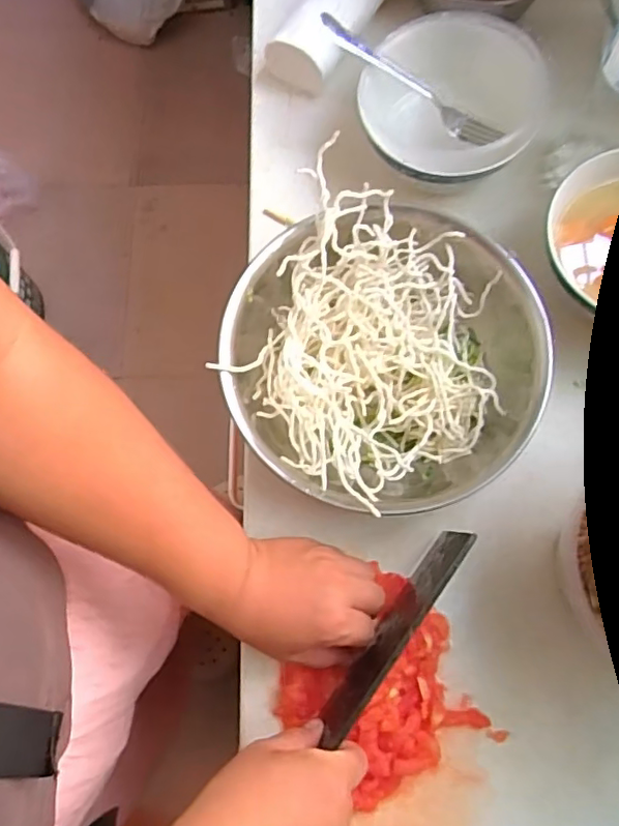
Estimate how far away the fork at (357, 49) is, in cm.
50.3
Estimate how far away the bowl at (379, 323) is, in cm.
45.0
